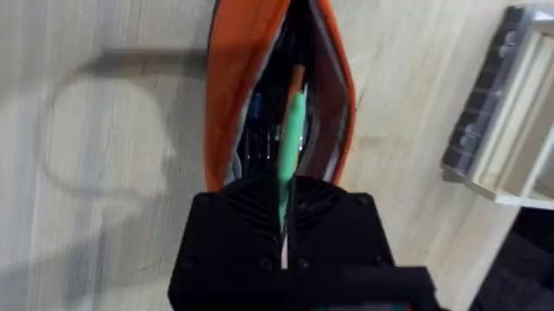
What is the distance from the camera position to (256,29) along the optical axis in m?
0.20

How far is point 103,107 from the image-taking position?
27.1cm

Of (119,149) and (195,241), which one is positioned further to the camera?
(119,149)

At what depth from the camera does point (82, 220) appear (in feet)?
0.98

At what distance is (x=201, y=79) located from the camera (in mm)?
285

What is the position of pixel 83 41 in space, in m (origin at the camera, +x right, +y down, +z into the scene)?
(-0.157, -0.088, 0.252)

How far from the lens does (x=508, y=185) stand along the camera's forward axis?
0.34 metres

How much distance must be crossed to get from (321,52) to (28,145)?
25.2 centimetres

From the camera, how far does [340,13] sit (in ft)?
0.98

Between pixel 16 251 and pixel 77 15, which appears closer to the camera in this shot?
pixel 77 15

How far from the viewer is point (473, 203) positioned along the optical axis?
1.424 ft

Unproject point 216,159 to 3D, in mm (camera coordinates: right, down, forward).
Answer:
(-46, 6, 227)

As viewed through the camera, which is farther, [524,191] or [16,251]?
[524,191]

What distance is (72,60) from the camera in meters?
0.25

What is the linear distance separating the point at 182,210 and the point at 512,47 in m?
0.38

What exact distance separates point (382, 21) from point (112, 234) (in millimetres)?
339

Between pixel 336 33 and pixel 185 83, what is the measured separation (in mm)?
144
